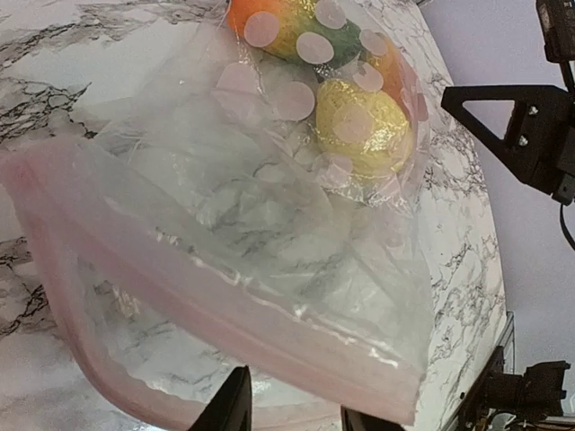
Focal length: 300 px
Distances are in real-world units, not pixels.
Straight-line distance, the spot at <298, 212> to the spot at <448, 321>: 0.26 metres.
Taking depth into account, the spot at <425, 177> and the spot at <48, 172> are 0.37 metres apart.
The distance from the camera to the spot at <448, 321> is 0.33 metres.
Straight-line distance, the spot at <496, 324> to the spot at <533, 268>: 0.15 metres.
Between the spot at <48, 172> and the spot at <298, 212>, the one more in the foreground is the spot at <48, 172>.
